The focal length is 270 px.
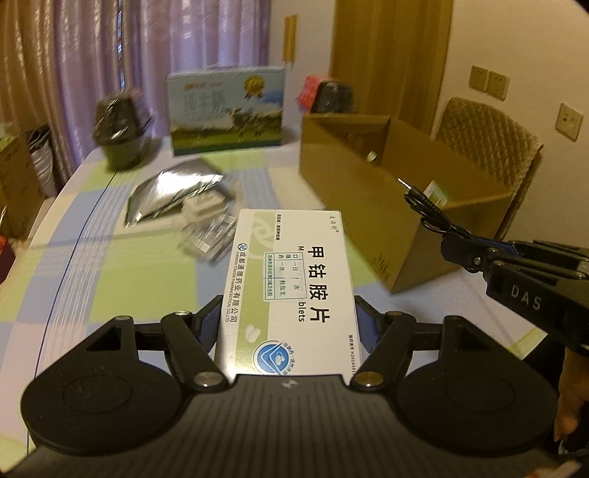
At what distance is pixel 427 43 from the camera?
2.341 feet

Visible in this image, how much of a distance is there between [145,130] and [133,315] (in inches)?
17.75

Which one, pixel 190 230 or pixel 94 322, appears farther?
pixel 190 230

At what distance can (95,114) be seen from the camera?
0.448 metres

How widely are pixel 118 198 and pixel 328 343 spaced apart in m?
0.500

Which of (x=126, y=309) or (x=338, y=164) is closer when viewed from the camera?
(x=126, y=309)

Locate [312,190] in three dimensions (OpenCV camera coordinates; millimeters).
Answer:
(42, -81, 499)

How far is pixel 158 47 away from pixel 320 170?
4.248ft

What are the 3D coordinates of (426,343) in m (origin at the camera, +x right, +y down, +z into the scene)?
(0.048, 0.038, 0.083)

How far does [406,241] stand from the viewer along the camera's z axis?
0.889 feet

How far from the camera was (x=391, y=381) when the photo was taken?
5.9 cm

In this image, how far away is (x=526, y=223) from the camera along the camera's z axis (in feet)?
2.070

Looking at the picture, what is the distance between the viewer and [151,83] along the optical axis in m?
1.173

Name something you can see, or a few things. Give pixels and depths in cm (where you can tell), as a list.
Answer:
- checked tablecloth (121, 271): 32.3 cm
- dark pot (117, 129): 46.6 cm
- clear case (210, 228)
- cable (427, 211)
- milk carton box (224, 109): 55.8 cm
- open cardboard box (368, 176): 31.5 cm

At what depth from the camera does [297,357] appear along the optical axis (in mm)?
114

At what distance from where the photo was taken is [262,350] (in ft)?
0.381

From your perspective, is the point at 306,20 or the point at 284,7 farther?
the point at 284,7

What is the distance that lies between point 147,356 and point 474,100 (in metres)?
1.102
